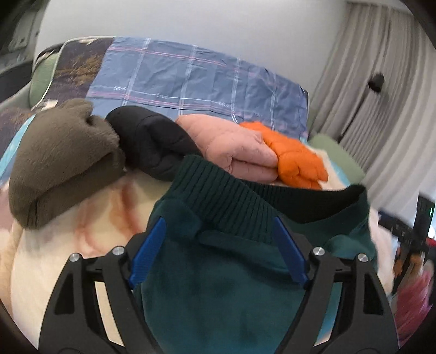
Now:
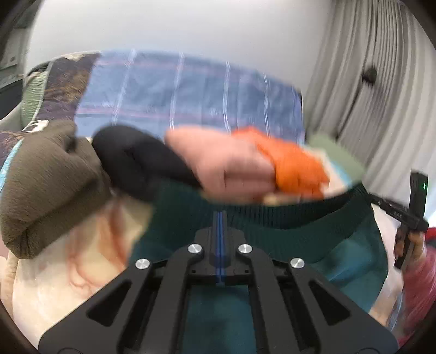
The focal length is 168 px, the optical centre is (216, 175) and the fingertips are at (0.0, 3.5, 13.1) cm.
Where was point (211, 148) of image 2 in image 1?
[220, 133]
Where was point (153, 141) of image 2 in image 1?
[169, 121]
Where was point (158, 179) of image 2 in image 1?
[172, 157]
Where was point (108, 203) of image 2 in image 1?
[121, 178]
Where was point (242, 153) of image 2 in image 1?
[249, 141]
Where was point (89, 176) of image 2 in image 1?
[109, 148]
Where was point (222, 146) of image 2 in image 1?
[231, 132]
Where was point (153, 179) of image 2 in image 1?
[167, 157]
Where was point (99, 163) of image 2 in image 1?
[117, 138]
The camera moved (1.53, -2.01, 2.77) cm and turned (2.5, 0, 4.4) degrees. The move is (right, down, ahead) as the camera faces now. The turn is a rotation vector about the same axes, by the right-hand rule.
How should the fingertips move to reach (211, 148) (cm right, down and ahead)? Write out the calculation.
Same point in image 1: (220, 133)
Lens distortion: small
Corrected for the turn = (220, 133) rotated by (-2.5, 0, -4.4) degrees = (217, 141)
Parallax in y = 141 - 148 = -7 px, too small to triangulate
Depth by eye ≈ 34.3 cm
Right of the camera ≈ -1.2 cm
Down from the camera ≈ -5.6 cm
Offset = (right, down, depth) - fingertips = (-1.2, -5.6, 34.3) - (0.0, 3.5, 13.1) = (-1.2, -9.1, 21.2) cm
Is that point where the fingertips would close? no
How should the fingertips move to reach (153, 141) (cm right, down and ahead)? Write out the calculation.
Same point in image 1: (169, 121)
Lens distortion: too large to triangulate
Depth by eye ≈ 27.9 cm
Right of the camera ≈ -11.3 cm
Down from the camera ≈ -6.0 cm
Offset = (right, down, depth) - fingertips = (-11.3, -6.0, 27.9) - (0.0, 3.5, 13.1) = (-11.3, -9.5, 14.8) cm
Is that point where the fingertips would close? no
